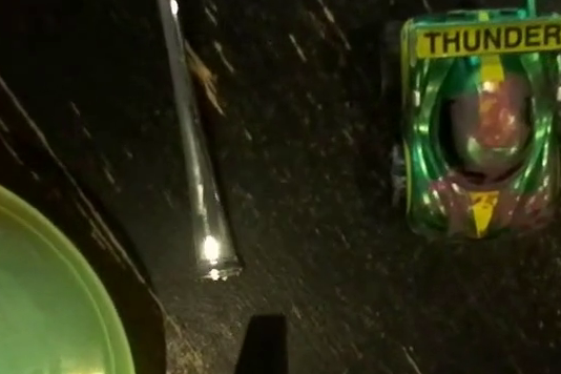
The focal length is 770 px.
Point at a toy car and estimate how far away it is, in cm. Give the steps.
Pixel: (485, 59)
Edge pixels: (479, 237), (488, 9)
Apparent size = sqrt((488 - 479)^2 + (237 - 9)^2) = 228 px
Physical size: about 7.5 cm
Distance from the camera = focal length * physical size / apparent size = 770 * 7.5 / 228 = 25.3 cm
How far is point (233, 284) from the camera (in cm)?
30.0
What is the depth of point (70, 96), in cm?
28.3
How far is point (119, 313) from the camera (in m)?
0.303
